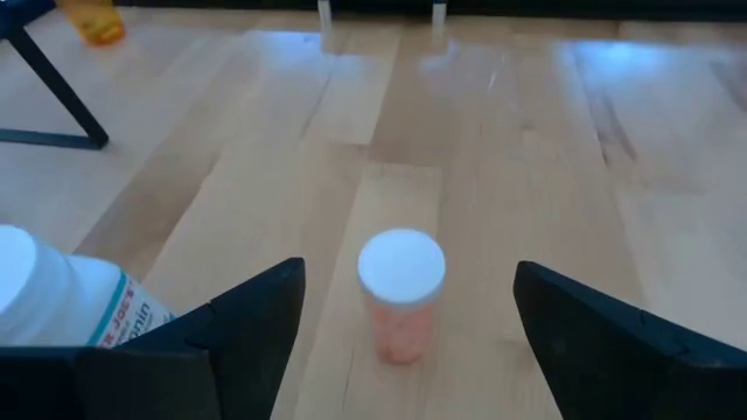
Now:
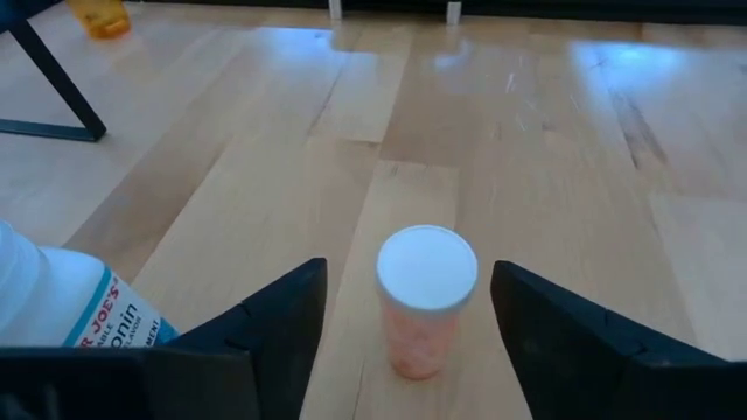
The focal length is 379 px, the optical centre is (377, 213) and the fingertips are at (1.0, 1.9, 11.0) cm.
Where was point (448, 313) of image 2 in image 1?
[420, 304]
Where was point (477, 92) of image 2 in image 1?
[461, 93]
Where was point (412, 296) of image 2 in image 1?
[390, 291]
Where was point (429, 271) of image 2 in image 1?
[404, 268]
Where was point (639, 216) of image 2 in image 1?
[606, 210]
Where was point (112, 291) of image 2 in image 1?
[128, 291]
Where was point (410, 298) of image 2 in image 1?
[388, 293]
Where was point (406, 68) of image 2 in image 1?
[394, 69]
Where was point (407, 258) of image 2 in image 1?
[386, 256]
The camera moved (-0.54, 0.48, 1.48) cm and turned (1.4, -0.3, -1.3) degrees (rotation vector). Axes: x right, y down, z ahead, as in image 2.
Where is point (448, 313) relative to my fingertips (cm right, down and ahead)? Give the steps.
Same point in image 1: (420, 304)
Lens distortion: small
With the camera's turn undone = (420, 304) rotated by (-1.4, 0.3, 1.3) degrees = (420, 315)
Parallax in x = 420 - 448 = -28 px
Pixels from centre = 420 - 377 = 43 px
Depth = (focal length * move right - pixels from centre * move ahead) / parallax = (379 * (-0.54) - 43 * 1.48) / (-28) = (-204.66 - 63.64) / (-28) = -268.3 / (-28) = 9.6 cm
Right of the camera = (x - centre x) * depth / focal length = (448 - 377) * 9.6 / 379 = 1.8 cm
Down from the camera = (y - centre y) * depth / focal length = (313 - 213) * 9.6 / 379 = 2.5 cm
From the fingertips = (right, down, depth) - fingertips = (1.8, 2.5, 9.6) - (1.0, 1.9, 11.0) = (0.8, 0.6, -1.4) cm
Would the fingertips close on that exact spot? yes
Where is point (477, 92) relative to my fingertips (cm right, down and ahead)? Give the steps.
Same point in image 1: (461, 93)
Lens distortion: small
With the camera's turn undone = (461, 93) rotated by (-1.4, 0.3, 1.3) degrees = (465, 105)
Parallax in y = 105 - 92 = 13 px
Pixels from centre = 105 - 213 = -108 px
Depth = (focal length * move down - pixels from centre * move ahead) / parallax = (379 * 0.48 - (-108) * 1.48) / 13 = (181.92 - (-159.84)) / 13 = 341.76 / 13 = 26.3 cm
Right of the camera = (x - centre x) * depth / focal length = (477 - 377) * 26.3 / 379 = 6.9 cm
Down from the camera = (y - centre y) * depth / focal length = (92 - 213) * 26.3 / 379 = -8.4 cm
From the fingertips = (right, down, depth) - fingertips = (6.9, -8.4, 26.3) - (1.0, 1.9, 11.0) = (5.9, -10.3, 15.3) cm
Would the fingertips close on that exact spot? no
